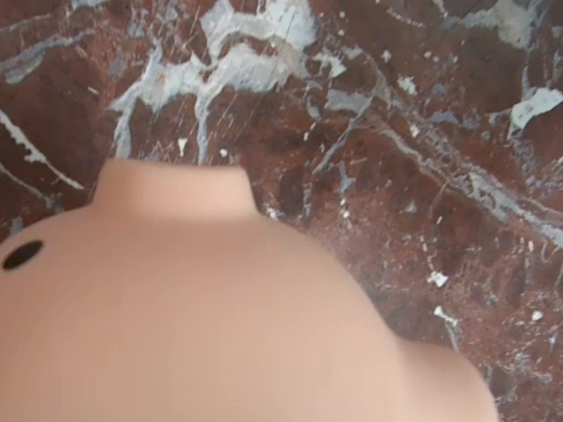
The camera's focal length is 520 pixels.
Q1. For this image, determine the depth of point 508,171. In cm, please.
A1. 22.7 cm

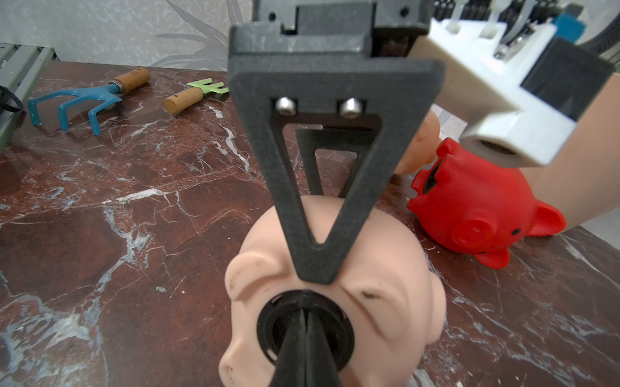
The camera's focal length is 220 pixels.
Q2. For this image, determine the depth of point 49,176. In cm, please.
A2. 21.5 cm

